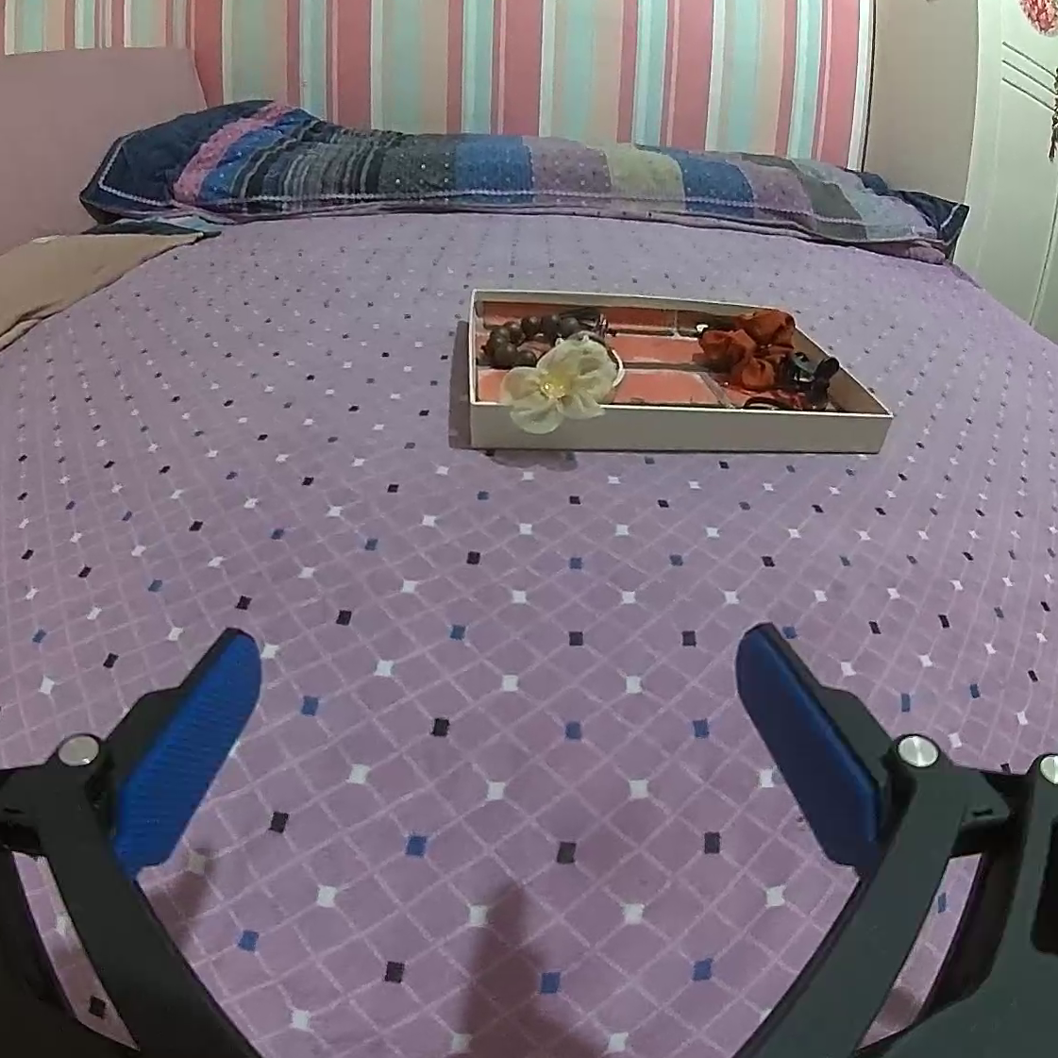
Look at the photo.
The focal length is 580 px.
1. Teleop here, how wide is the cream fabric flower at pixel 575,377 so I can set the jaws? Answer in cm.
Roughly 4.6 cm.
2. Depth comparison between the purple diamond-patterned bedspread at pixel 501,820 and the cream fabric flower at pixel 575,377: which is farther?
The cream fabric flower.
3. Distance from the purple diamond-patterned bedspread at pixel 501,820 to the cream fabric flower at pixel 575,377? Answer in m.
Roughly 0.265 m.
